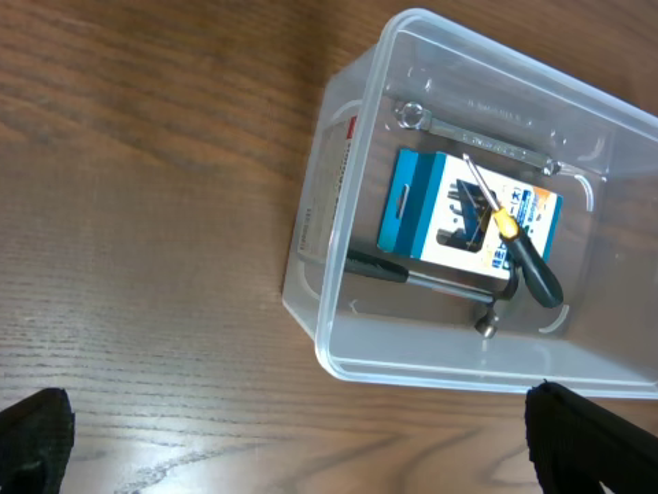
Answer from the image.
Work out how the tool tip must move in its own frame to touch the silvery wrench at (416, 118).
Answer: That's 75 mm right, 13 mm up and 268 mm forward.
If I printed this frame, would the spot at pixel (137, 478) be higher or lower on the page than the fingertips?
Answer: In the frame, the spot at pixel (137, 478) appears lower than the fingertips.
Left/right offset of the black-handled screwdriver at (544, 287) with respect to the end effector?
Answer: Should be 178 mm right.
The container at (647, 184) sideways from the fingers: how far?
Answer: Estimate: 282 mm right.
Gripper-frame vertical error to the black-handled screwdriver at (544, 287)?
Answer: The up/down move of the end effector in its own frame that lines it up with the black-handled screwdriver at (544, 287) is 106 mm down.
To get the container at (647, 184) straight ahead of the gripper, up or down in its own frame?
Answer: In the gripper frame, pointing straight at the container at (647, 184) requires the gripper to move down.
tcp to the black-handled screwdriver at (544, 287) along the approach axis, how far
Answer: Around 225 mm to go.
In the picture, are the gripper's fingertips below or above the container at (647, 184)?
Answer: In the picture, the gripper's fingertips are below the container at (647, 184).
